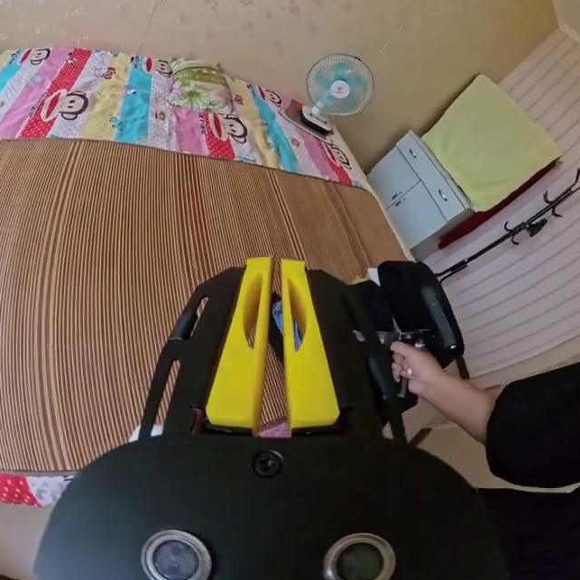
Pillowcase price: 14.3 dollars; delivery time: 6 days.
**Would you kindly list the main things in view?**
In view are a bed with a striped brown mat and colourful monkey-print fabric, a pillow, a fan, a white cabinet with a yellow-green cloth on it, a black stand with hooks, a person's arm, and a black gripper with yellow fingers.

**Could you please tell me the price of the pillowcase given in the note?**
The pillowcase is priced at 14.3 dollars.

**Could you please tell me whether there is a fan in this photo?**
Yes, there is a fan.

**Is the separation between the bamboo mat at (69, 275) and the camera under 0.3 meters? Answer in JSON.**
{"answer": false}

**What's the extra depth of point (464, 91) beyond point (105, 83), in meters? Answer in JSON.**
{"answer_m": 0.94}

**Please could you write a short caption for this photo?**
A gripper's view of a bedroom

